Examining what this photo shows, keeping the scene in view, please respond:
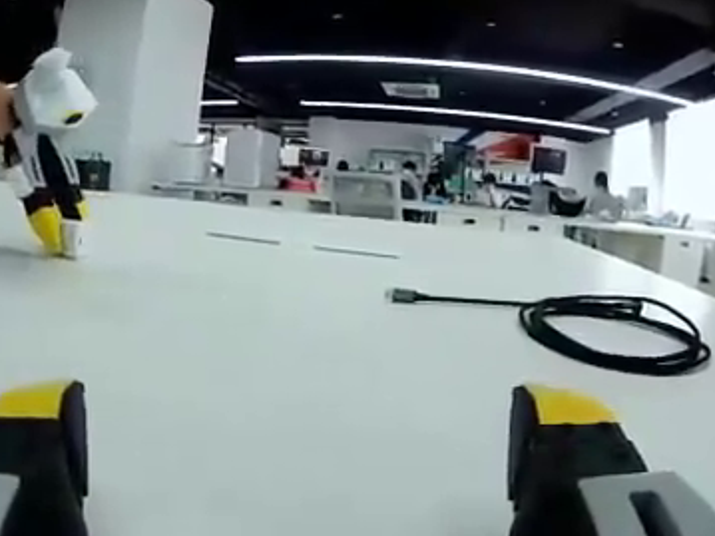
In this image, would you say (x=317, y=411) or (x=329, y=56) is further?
(x=329, y=56)

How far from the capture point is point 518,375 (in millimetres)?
224

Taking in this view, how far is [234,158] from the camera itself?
2671 mm

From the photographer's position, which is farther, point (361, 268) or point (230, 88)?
point (230, 88)

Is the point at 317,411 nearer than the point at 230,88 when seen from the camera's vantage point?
Yes

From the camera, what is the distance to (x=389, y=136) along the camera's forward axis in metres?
5.729

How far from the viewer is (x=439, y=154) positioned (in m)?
5.739

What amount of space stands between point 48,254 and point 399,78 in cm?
543.5

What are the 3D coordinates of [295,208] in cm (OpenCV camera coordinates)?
(-38.8, -37.7, 262.4)

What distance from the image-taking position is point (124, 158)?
8.954 ft

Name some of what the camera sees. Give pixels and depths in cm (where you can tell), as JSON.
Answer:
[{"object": "cable", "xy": [592, 321]}, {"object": "white worktop", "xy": [293, 381], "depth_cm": 20.1}]

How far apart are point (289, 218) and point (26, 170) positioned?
71.0 cm

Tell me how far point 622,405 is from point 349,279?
296mm

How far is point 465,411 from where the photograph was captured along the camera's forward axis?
18.5cm

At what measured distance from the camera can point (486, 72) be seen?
4.972 meters

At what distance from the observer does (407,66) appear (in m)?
4.911

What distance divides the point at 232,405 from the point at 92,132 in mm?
3450

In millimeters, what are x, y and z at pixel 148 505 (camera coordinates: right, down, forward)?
(-58, 74, 100)
